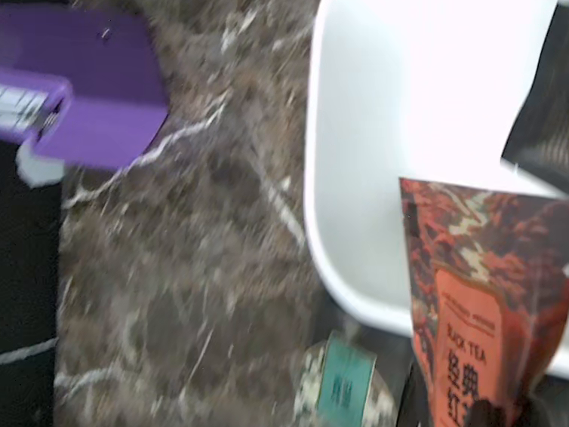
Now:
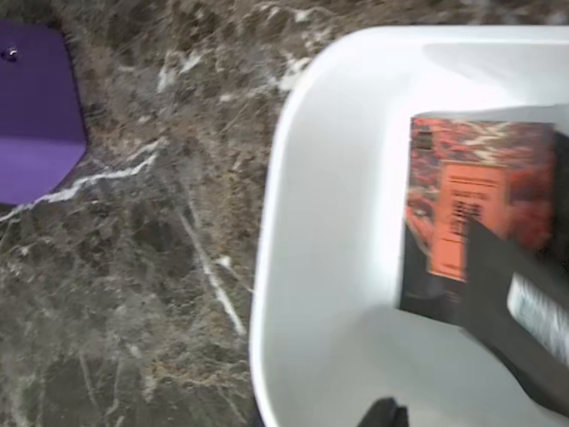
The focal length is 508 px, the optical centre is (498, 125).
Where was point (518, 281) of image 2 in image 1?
moved
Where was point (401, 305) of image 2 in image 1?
hidden
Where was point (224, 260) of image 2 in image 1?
[285, 182]
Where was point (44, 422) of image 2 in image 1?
[149, 349]
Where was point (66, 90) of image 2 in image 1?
[149, 63]
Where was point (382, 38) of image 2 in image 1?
out of view
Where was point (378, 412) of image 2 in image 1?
on the gripper
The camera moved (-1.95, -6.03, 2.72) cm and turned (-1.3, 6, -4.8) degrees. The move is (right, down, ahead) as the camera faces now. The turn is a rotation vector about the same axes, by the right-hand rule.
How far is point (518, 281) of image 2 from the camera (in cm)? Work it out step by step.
In image 1: it moved, so can't triangulate
Estimated depth ≈ 18.1 cm
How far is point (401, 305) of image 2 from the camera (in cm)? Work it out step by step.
In image 1: hidden, so can't triangulate
Estimated depth ≈ 24.9 cm
